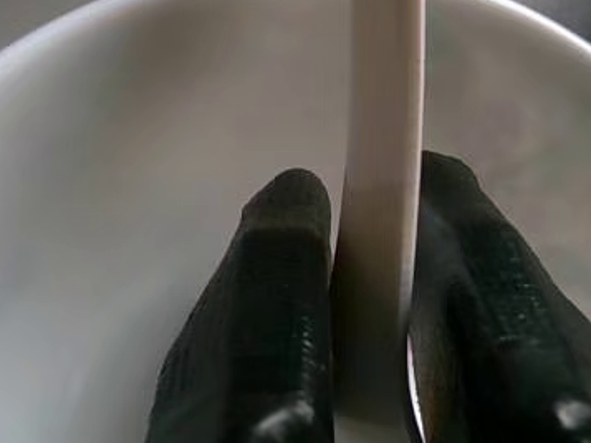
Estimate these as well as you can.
**What's the distance from my viewpoint to the spot at pixel (90, 306) (cm)?**
11.1cm.

**Depth order question: does the white spoon handle near (378, 4) come after the spot at pixel (86, 412) going away from the camera? Write 1 for yes and 0 for no.**
0

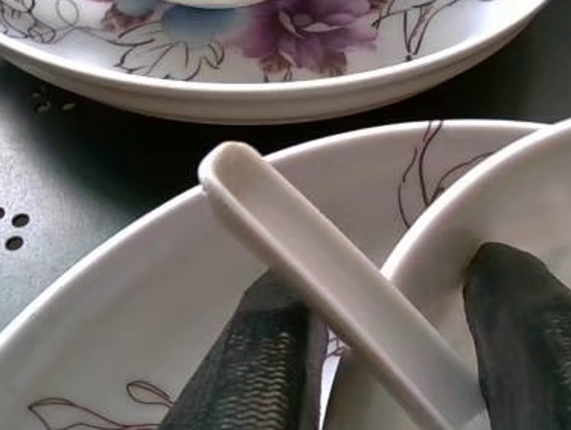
**What's the distance from my viewpoint to the spot at pixel (526, 290) (cm)?**
8.0cm.

**Depth order question: does the spot at pixel (255, 316) come after the spot at pixel (203, 244) going away from the camera? Write 1 for yes and 0 for no.**
0

